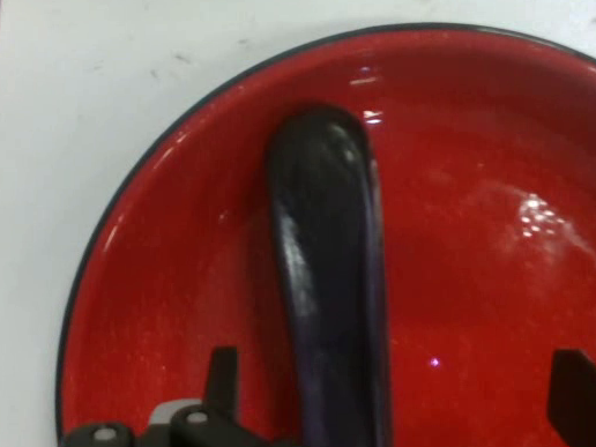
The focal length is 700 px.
Input: distance camera the spot at (x=56, y=297)
Output: 27.6 cm, roughly.
Input: How far away does the spot at (x=59, y=355) sit from the point where this was shot?
Output: I'd estimate 23.7 cm.
Input: Find the distance between the spot at (x=330, y=94) and the camera.
Output: About 25.1 cm from the camera.
Input: Let me know the depth of the spot at (x=114, y=334).
Output: The depth is 24.7 cm.
Input: Measure how far the spot at (x=111, y=95) and the spot at (x=330, y=94) are from each other.
Output: I get 9.6 cm.
Input: what is distance of the spot at (x=538, y=154) to the camera
Output: Depth: 26.0 cm.
